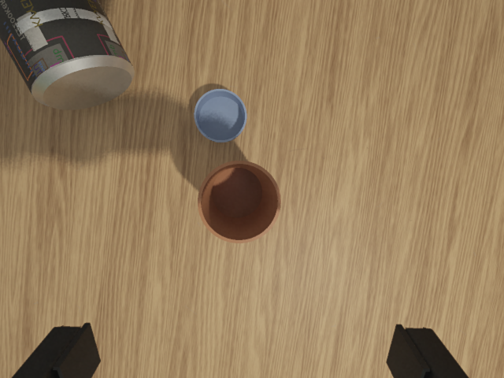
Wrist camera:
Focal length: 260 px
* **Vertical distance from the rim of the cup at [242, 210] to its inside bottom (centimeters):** 6.5 cm
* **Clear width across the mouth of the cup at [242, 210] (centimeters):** 4.7 cm
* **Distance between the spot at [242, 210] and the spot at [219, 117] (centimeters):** 8.1 cm
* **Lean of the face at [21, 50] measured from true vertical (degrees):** 62 deg
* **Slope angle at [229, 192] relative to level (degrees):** 0 deg
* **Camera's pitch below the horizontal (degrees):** 84 deg
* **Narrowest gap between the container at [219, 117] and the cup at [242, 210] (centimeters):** 1.9 cm
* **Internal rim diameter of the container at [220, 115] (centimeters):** 3.9 cm
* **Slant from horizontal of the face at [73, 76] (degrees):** 89 deg
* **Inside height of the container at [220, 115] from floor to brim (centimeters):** 1.3 cm
